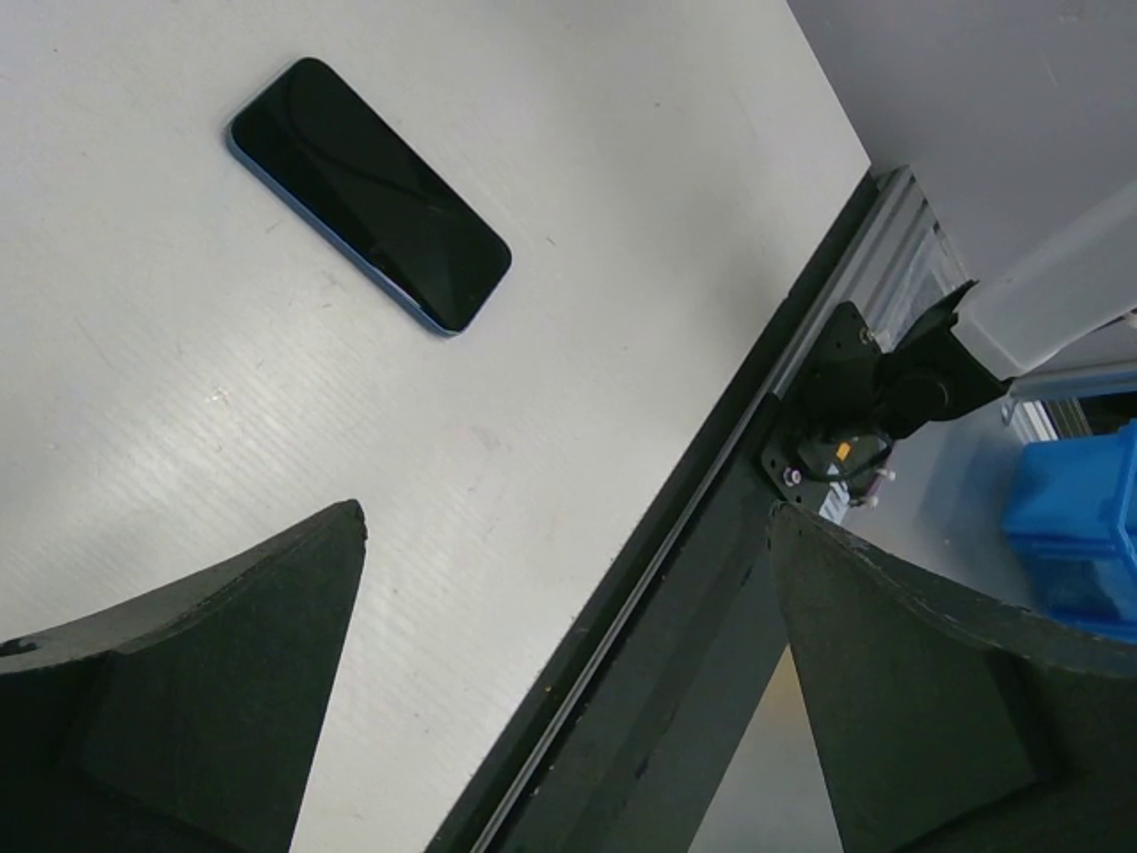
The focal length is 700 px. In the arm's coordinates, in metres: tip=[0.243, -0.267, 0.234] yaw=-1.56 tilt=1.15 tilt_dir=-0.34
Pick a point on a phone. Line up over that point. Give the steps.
Phone: at (310, 137)
Where the gripper would land: (278, 529)
Offset right in the picture ≈ -0.001 m
Offset up in the picture ≈ 0.190 m
Picture right, in the arm's axes = (cos(yaw), sin(yaw)) = (cos(-1.56), sin(-1.56)) = (0.011, -1.000)
Picture up, in the arm's axes = (-sin(yaw), cos(yaw)) = (1.000, 0.011)
Move = offset right × picture right + offset up × picture up = -0.001 × (0.011, -1.000) + 0.190 × (1.000, 0.011) = (0.190, 0.003) m
Goal = tip + move = (0.243, -0.267) + (0.190, 0.003) = (0.433, -0.264) m
Length of the move = √(0.190² + 0.003²) = 0.190 m
Lined up already (within 0.02 m)? 0.190 ≥ 0.02, so no
